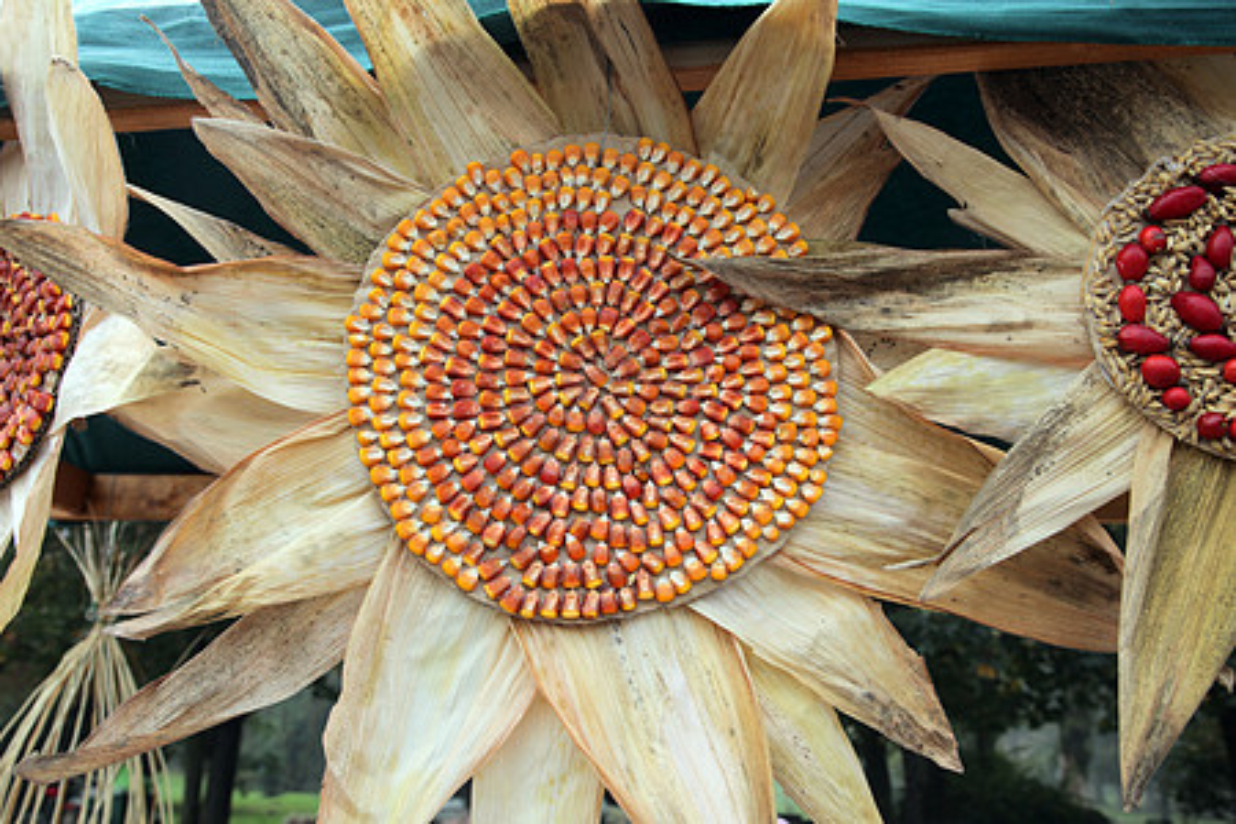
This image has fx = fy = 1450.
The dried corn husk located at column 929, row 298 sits 64 cm from the camera.
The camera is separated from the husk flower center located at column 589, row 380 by 68 cm.
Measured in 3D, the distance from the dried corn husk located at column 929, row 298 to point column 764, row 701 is 20 cm.
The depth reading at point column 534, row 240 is 69 cm.
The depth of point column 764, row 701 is 67 cm.
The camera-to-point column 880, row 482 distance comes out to 67 cm.
